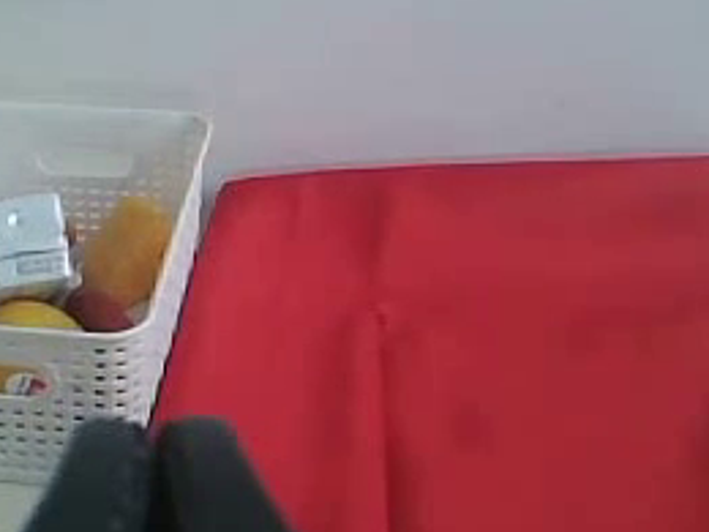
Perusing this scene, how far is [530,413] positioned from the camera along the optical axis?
0.648 m

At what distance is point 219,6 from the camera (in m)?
0.737

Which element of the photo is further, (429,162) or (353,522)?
(429,162)

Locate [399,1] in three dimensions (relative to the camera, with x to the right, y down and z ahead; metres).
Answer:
(0.025, -0.143, 0.733)

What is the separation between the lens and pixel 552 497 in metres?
0.602

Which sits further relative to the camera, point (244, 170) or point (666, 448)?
point (244, 170)

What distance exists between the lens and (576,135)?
779 millimetres

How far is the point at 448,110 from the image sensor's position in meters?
0.772

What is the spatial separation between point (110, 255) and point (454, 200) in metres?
0.198

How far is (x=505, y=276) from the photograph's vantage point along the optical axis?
733mm

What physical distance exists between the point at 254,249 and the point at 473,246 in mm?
117

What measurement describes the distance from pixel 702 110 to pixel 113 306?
1.118 ft

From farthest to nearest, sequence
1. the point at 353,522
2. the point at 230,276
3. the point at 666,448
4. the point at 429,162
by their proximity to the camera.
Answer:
1. the point at 429,162
2. the point at 230,276
3. the point at 666,448
4. the point at 353,522

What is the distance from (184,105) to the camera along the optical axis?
2.542 feet

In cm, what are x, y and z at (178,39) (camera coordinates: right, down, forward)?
(-9.8, -12.8, 75.0)

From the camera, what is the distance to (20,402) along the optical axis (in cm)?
57.2

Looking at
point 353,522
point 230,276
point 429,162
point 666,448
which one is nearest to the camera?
point 353,522

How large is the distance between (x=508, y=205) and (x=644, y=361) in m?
0.124

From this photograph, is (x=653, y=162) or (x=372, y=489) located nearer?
(x=372, y=489)

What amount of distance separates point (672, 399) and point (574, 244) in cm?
11.7

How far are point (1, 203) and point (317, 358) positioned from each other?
17.4 centimetres

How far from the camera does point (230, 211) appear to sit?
769 millimetres

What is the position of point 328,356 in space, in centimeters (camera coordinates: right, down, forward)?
(-1.3, 4.4, 67.4)
